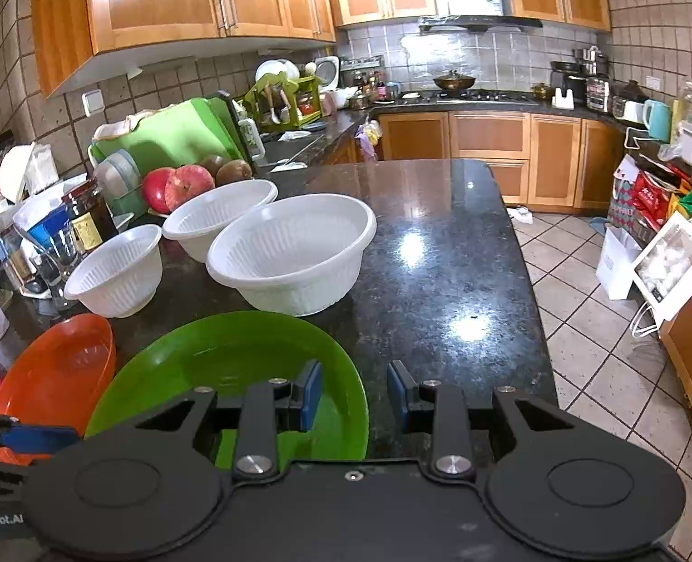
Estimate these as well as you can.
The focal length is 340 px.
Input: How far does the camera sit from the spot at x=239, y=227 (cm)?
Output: 27.3 centimeters.
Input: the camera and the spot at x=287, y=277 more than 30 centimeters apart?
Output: no
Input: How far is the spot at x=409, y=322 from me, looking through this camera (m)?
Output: Close to 0.229 meters.
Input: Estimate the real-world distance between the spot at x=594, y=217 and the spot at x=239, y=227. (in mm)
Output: ~2783 millimeters
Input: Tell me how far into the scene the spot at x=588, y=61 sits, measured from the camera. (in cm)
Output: 166.6 centimeters from the camera.
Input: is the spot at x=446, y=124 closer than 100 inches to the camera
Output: yes
